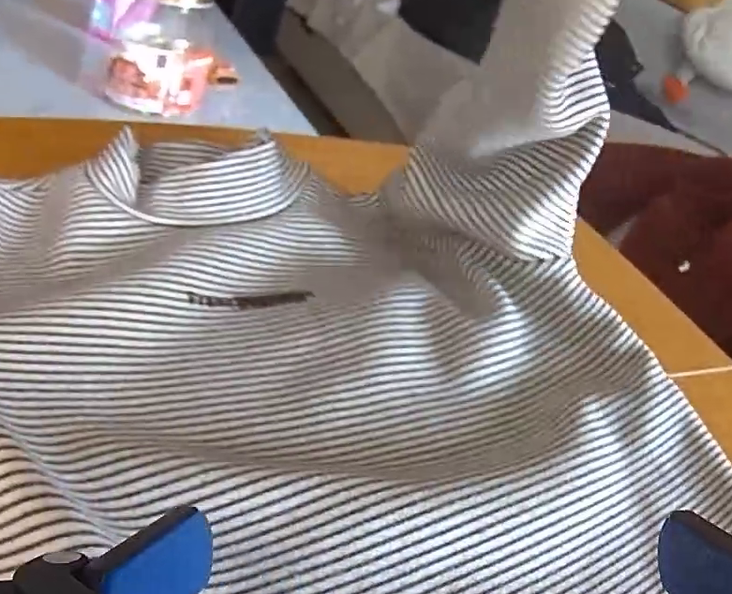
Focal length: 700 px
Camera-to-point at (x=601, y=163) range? 1010 mm from the camera.
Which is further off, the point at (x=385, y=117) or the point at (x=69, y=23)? I'd go with the point at (x=385, y=117).
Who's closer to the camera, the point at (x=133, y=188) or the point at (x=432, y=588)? The point at (x=432, y=588) is in front.
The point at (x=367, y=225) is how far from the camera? It's about 342 mm away.
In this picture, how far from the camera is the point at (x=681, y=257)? The point at (x=681, y=257) sits about 819 mm away.
